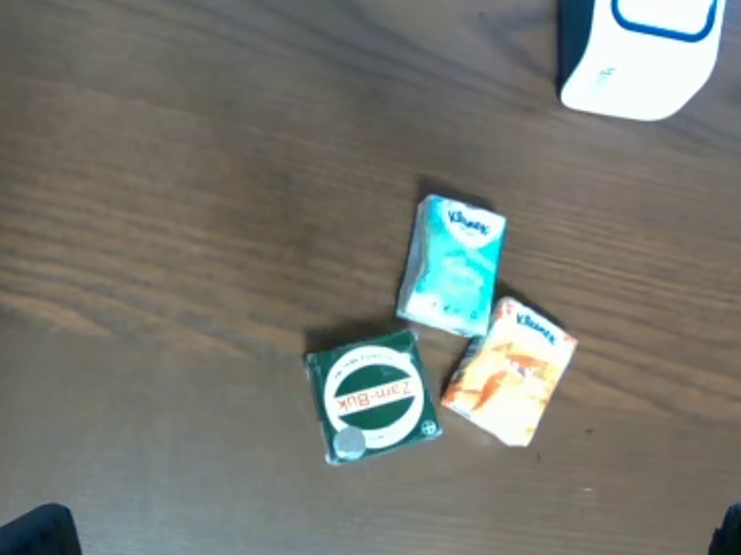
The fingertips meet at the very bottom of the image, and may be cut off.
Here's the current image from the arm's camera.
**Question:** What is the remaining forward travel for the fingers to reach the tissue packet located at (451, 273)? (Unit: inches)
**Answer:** The tissue packet located at (451, 273): 10.9 inches.

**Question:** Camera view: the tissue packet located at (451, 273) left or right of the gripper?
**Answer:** Should be right.

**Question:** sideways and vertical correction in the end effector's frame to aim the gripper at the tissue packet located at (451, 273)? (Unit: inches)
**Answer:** Move 1.3 inches right and 2.9 inches down.

